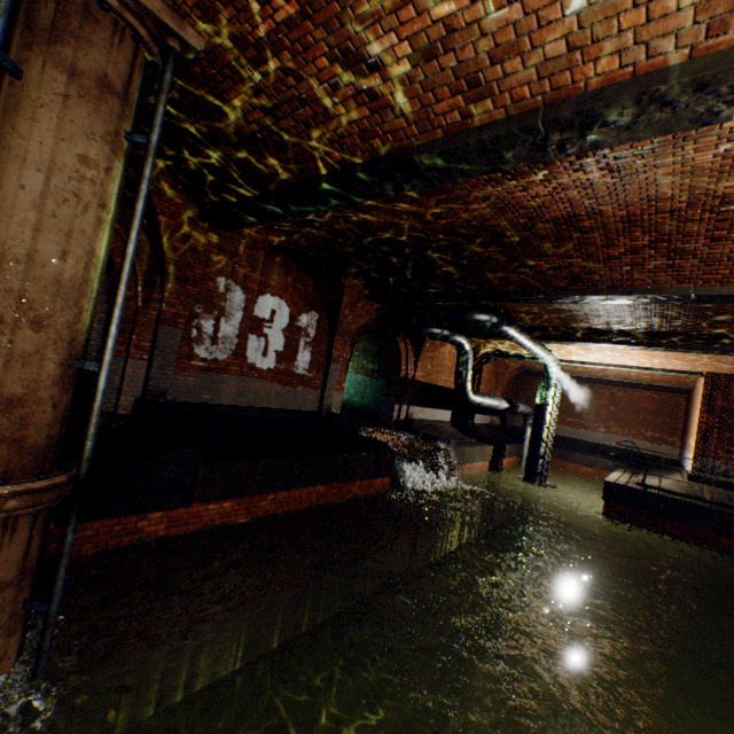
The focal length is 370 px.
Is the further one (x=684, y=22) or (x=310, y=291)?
(x=310, y=291)

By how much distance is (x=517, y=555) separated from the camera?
16281mm

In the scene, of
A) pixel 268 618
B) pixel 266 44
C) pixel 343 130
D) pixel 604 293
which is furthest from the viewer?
pixel 268 618

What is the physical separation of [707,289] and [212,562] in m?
9.78

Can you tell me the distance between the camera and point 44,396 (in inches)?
121

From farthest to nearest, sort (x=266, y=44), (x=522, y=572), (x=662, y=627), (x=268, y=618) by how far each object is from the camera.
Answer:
(x=522, y=572)
(x=662, y=627)
(x=268, y=618)
(x=266, y=44)

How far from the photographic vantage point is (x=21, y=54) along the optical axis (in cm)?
285

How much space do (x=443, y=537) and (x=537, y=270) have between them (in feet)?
36.5

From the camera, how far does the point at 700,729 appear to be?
9.02m

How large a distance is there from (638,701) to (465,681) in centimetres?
479

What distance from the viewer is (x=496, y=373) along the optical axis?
22734mm

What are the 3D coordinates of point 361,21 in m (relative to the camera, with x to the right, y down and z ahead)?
(-0.04, -2.79, 2.96)

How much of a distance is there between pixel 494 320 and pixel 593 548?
16562mm

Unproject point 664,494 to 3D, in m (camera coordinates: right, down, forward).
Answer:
(9.62, 4.13, 11.87)

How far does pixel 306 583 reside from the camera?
28.3 feet

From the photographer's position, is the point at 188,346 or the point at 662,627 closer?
the point at 188,346

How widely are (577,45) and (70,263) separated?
432cm

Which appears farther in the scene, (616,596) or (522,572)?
(522,572)

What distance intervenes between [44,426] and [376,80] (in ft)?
13.9

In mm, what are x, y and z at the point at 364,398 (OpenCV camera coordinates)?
(-130, 1435, 16703)

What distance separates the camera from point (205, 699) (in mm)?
6660

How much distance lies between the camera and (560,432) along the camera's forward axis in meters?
24.8

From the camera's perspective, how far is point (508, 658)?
35.1 ft
